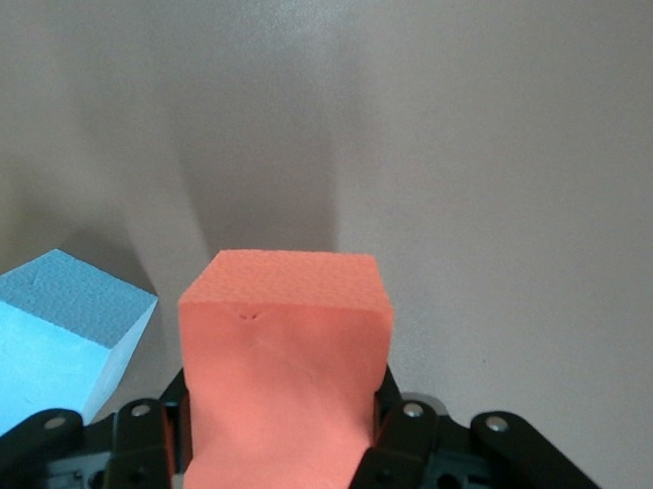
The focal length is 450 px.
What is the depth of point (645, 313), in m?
0.244
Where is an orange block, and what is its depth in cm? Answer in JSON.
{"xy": [285, 329], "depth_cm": 12.1}
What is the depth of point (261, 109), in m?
0.223
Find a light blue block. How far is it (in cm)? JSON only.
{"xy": [49, 333], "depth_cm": 18.1}
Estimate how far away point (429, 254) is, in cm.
23.7
